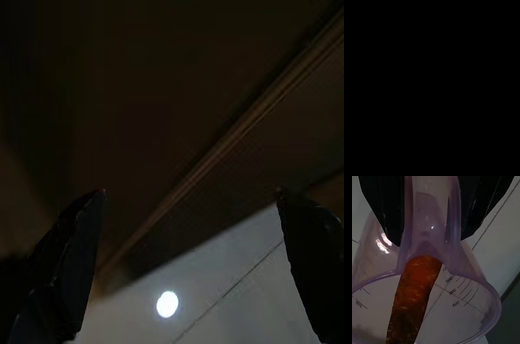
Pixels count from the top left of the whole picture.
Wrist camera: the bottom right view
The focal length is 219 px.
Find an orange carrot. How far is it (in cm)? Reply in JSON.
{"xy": [409, 303], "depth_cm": 8.8}
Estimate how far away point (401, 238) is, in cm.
8.6
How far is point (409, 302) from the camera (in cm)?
8.8
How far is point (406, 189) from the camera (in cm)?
8.5
